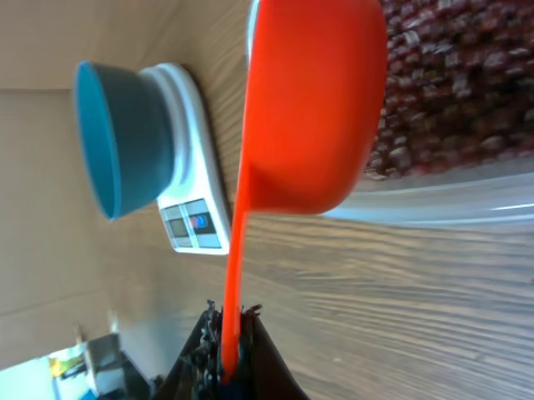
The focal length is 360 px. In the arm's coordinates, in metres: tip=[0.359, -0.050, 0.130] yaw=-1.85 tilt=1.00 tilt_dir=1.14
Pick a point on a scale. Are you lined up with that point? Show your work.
Scale: at (190, 201)
Going straight down, the gripper lands at: (489, 226)
Error right in the image ≈ -0.279 m
Error up in the image ≈ -0.060 m (measured in the arm's xy plane; from this camera angle, the point appears above the landing spot)
Image right, in the arm's axes = (cos(yaw), sin(yaw)) = (cos(-1.85), sin(-1.85)) = (-0.276, -0.961)
Image up, in the arm's axes = (-sin(yaw), cos(yaw)) = (0.961, -0.276)
Move = error right × image right + error up × image up = -0.279 × (-0.276, -0.961) + (-0.060) × (0.961, -0.276) = (0.019, 0.285) m
Goal = tip + move = (0.359, -0.050) + (0.019, 0.285) = (0.378, 0.235) m
Length of the move = √(0.019² + 0.285²) = 0.286 m
Lined up (within 0.02 m)? 0.286 ≥ 0.02, so no
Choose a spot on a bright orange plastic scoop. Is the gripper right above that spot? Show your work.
Bright orange plastic scoop: at (319, 56)
Going straight down, the gripper lands at: (489, 226)
Error right in the image ≈ -0.002 m
Error up in the image ≈ 0.069 m
Image right, in the arm's axes = (cos(yaw), sin(yaw)) = (cos(-1.85), sin(-1.85)) = (-0.276, -0.961)
Image up, in the arm's axes = (-sin(yaw), cos(yaw)) = (0.961, -0.276)
Move = error right × image right + error up × image up = -0.002 × (-0.276, -0.961) + 0.069 × (0.961, -0.276) = (0.067, -0.017) m
Goal = tip + move = (0.359, -0.050) + (0.067, -0.017) = (0.426, -0.067) m
Length of the move = √(0.067² + (-0.017)²) = 0.069 m
Lined up (within 0.02 m)? 0.069 ≥ 0.02, so no
